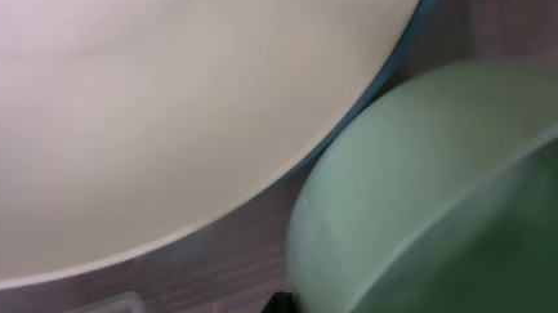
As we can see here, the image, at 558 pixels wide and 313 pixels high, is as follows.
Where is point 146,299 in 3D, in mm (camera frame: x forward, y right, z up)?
(172, -53, -58)

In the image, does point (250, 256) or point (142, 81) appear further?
point (250, 256)

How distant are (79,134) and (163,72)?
2.9cm

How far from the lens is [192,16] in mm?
133

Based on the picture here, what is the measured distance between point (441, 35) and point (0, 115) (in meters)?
0.15

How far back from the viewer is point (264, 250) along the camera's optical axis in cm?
17.4

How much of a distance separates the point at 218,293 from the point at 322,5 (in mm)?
121

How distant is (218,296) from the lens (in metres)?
0.18

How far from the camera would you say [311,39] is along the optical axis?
117 millimetres

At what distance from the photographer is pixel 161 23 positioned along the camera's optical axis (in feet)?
0.44

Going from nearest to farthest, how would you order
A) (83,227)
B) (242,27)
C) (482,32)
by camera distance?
(83,227), (242,27), (482,32)

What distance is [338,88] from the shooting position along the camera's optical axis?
10.9 cm

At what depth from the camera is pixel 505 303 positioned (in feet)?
0.45

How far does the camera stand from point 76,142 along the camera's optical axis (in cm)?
12.0

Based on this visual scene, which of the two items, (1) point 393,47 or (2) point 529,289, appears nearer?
(1) point 393,47

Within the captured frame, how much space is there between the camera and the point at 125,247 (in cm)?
9.9

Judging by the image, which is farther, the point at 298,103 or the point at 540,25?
the point at 540,25

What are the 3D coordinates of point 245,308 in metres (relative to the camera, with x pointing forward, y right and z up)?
(0.179, -0.014, -0.065)

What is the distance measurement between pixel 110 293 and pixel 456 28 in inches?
6.85

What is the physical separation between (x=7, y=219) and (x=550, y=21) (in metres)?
0.20

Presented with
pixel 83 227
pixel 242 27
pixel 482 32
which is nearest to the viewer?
pixel 83 227

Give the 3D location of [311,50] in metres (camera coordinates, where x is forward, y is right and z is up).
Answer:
(0.117, 0.009, 0.029)

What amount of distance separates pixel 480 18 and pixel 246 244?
13.2cm
